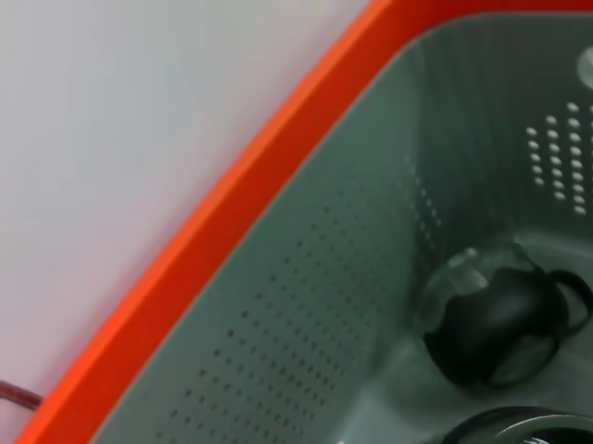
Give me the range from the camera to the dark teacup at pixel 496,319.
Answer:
27.1 cm.
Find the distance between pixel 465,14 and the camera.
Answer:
23.9 cm.
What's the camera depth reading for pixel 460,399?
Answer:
32.3 cm.
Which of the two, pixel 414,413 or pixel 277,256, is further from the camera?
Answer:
Pixel 414,413.
